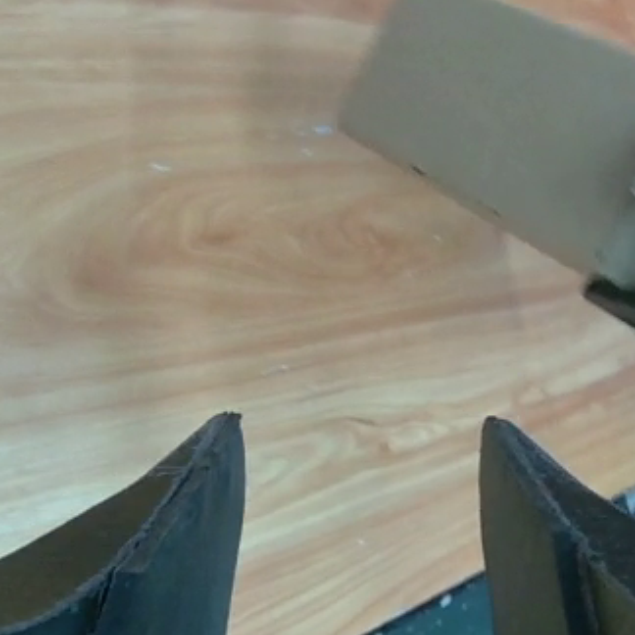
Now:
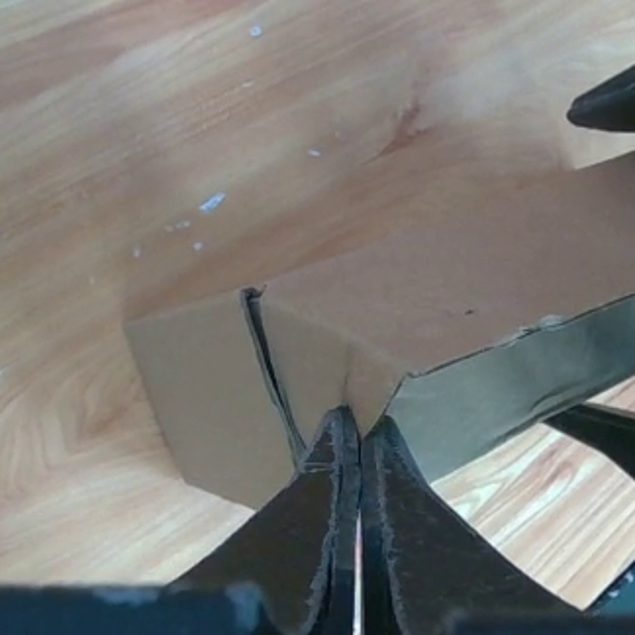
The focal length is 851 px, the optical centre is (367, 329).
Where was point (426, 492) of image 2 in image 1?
on the gripper
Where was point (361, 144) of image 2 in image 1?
hidden
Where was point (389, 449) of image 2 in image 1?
on the gripper
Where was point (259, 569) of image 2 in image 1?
on the gripper
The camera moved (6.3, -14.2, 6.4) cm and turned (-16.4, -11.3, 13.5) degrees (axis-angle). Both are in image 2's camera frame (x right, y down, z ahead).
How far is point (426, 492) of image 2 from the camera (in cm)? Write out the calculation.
Same point in image 1: it moves with the camera, so can't triangulate
Depth ≈ 10.4 cm
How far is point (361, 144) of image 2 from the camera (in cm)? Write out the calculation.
Same point in image 1: hidden, so can't triangulate
Depth ≈ 27.6 cm
